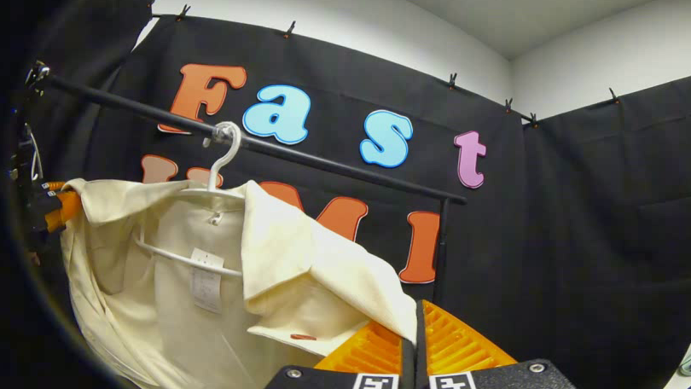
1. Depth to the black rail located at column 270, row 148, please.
Approx. 0.350 metres
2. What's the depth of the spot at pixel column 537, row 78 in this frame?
Approx. 1.843 metres
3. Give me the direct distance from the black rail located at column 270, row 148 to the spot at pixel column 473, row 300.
Approx. 1.118 metres
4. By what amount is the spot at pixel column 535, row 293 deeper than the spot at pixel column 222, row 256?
Approx. 0.716 metres
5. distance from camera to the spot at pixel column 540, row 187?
Approx. 1.160 metres
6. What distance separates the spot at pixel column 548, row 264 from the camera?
Approx. 1.006 metres
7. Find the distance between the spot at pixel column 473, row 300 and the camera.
Approx. 1.032 metres
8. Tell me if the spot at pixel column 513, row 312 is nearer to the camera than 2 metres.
Yes
